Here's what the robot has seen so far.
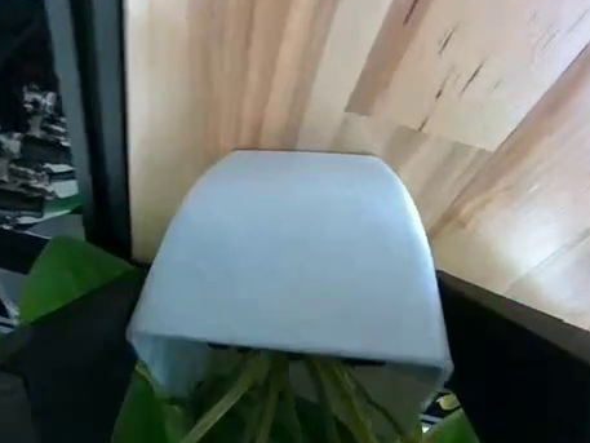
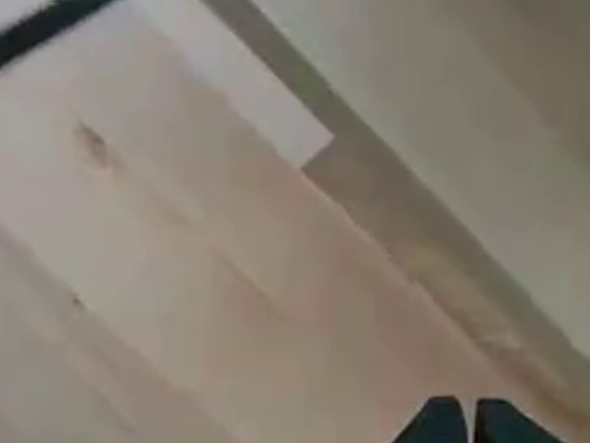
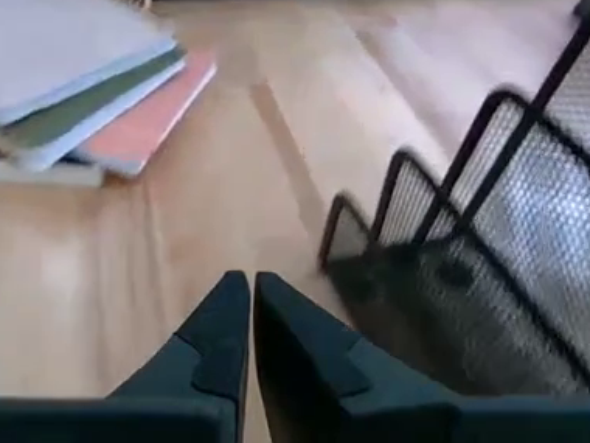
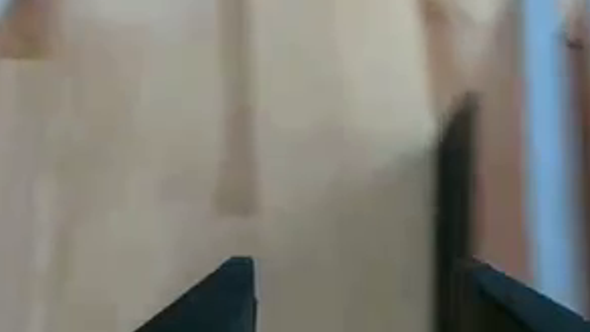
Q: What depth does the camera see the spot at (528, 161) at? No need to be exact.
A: approx. 7 in
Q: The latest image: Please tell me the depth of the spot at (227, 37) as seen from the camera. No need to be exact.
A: approx. 13 in
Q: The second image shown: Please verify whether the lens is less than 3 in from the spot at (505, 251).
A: no
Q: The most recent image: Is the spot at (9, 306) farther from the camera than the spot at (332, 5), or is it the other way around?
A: the spot at (332, 5)
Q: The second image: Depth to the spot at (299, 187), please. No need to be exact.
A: approx. 12 in
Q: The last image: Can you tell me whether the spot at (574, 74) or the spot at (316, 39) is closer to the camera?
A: the spot at (574, 74)
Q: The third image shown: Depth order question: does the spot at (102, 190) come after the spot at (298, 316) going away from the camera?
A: yes
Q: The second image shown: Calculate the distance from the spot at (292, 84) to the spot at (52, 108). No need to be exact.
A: approx. 6 in
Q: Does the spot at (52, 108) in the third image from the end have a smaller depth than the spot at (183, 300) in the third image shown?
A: no
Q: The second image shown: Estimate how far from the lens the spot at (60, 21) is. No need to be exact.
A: approx. 12 in
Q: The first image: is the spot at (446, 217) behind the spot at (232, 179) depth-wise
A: yes
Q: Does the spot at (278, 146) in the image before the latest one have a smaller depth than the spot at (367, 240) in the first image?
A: no
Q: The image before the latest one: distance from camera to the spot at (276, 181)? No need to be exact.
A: approx. 12 in
